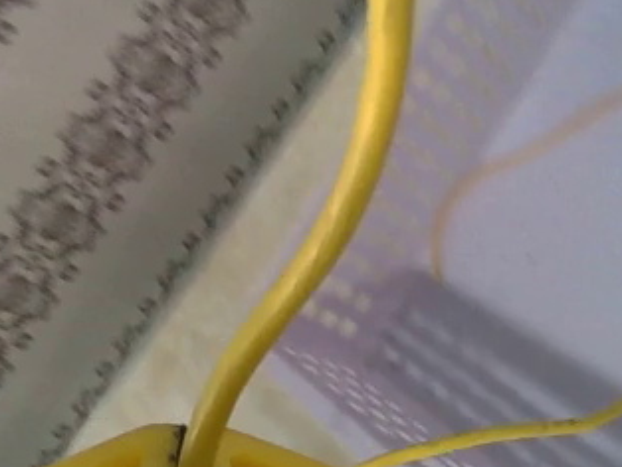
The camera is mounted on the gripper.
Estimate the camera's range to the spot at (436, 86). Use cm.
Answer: 37.9
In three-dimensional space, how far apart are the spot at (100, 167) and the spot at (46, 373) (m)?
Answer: 0.164
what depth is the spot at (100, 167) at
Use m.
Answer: 0.508
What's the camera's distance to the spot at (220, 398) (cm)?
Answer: 7.2
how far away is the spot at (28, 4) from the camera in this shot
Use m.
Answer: 0.429
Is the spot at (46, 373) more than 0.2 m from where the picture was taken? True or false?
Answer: True
